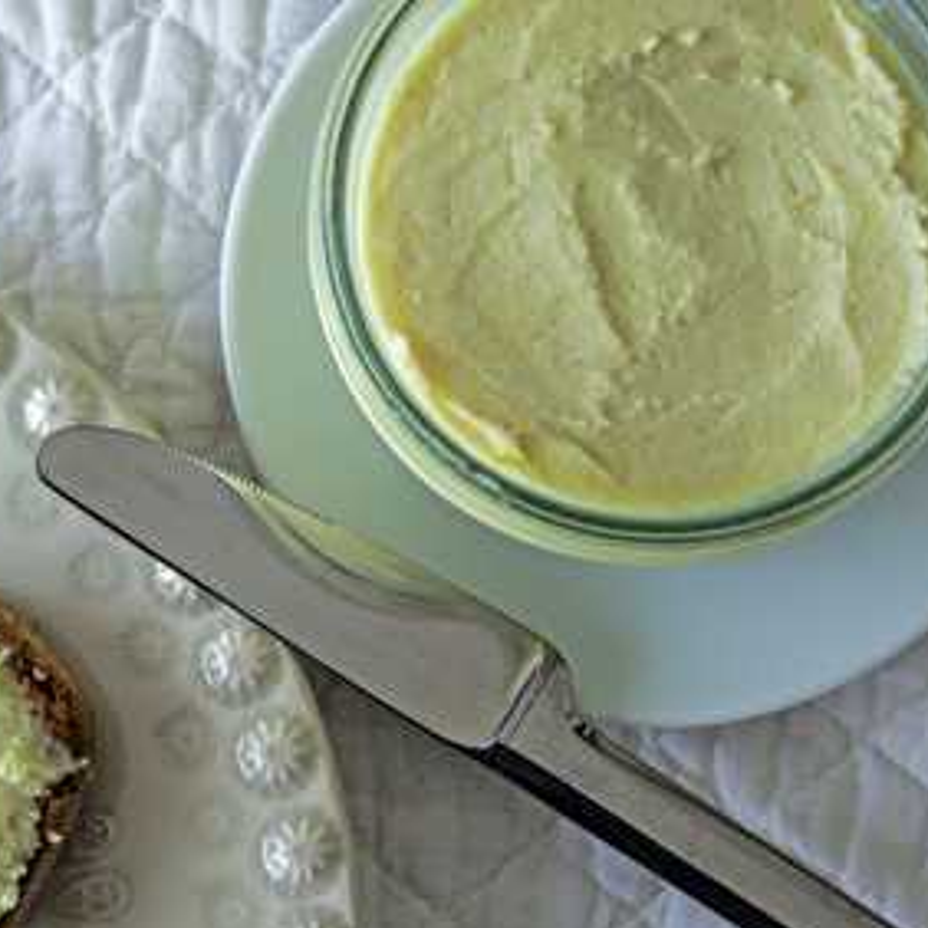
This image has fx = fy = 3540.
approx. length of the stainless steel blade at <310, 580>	86 millimeters
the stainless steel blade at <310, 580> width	19 millimeters
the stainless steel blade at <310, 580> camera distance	556 millimeters
